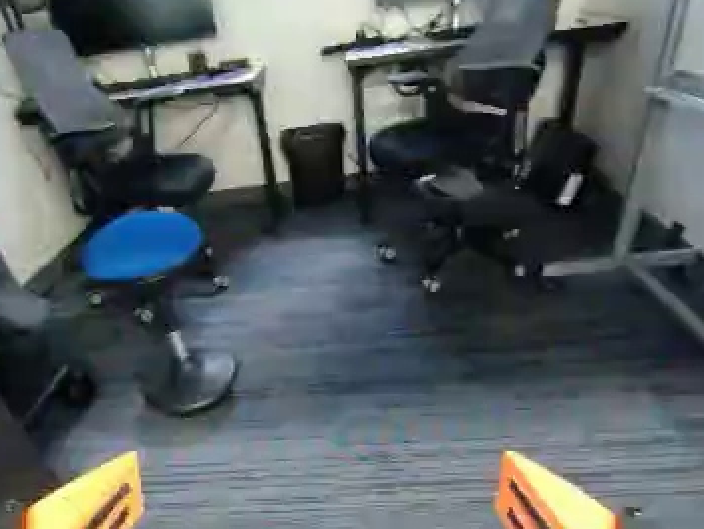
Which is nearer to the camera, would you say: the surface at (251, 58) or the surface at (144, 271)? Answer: surface at (144, 271)
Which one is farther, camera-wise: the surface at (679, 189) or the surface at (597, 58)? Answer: surface at (597, 58)
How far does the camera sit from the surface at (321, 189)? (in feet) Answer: 9.6
